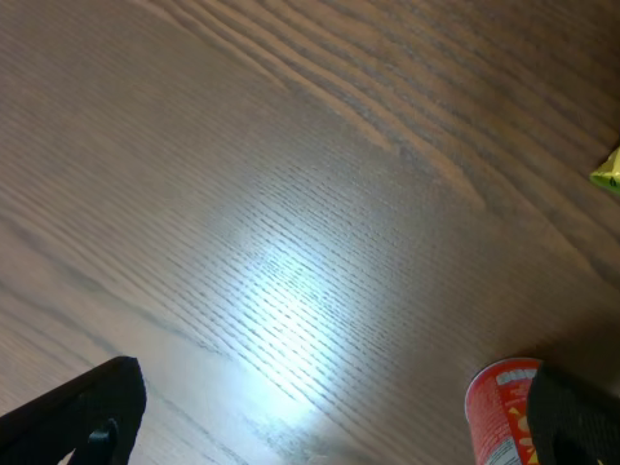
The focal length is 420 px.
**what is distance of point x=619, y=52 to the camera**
Approx. 20.7 centimeters.

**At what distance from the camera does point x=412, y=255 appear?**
Approx. 25.5 centimeters.

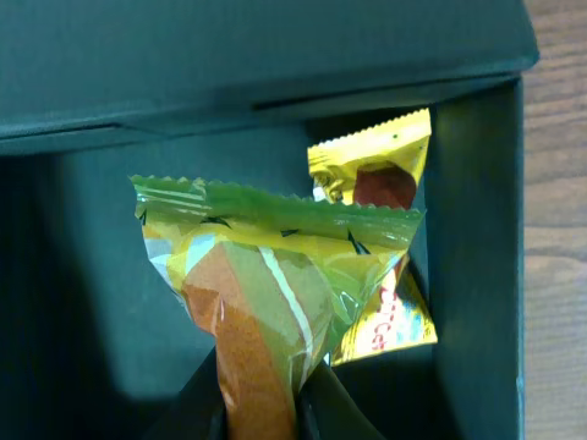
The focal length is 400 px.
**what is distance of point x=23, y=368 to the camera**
Approx. 16.7 centimeters.

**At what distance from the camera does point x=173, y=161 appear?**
Approx. 18.9 centimeters.

